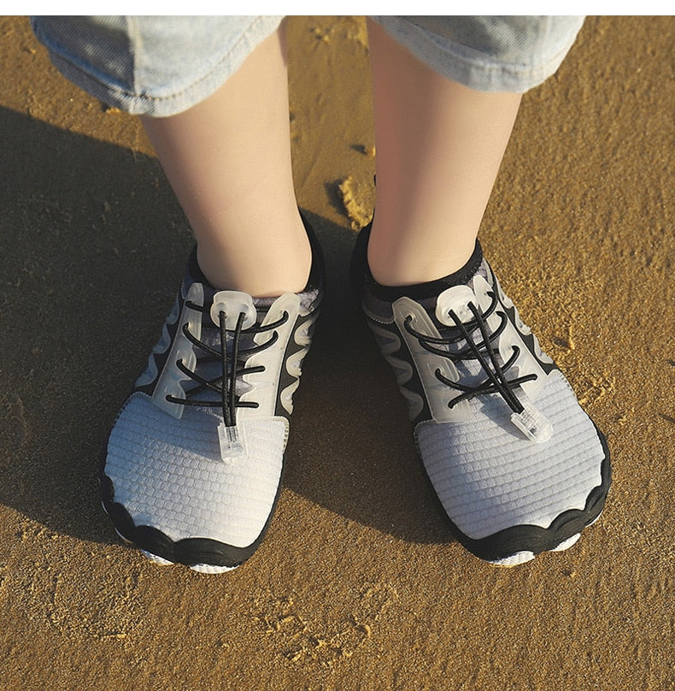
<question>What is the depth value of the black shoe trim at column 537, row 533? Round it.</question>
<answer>23 inches</answer>
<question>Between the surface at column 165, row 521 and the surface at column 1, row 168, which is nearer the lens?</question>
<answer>The surface at column 165, row 521</answer>
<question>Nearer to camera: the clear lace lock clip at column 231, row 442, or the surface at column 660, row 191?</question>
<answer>The clear lace lock clip at column 231, row 442</answer>
